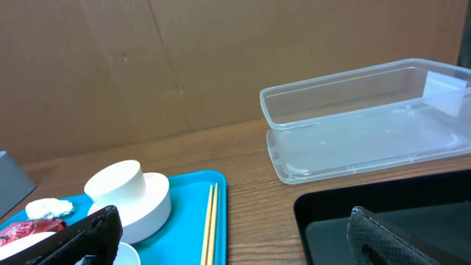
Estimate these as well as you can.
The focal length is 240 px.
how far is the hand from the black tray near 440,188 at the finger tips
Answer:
30.9 cm
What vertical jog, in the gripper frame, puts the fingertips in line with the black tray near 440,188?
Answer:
down 10.6 cm
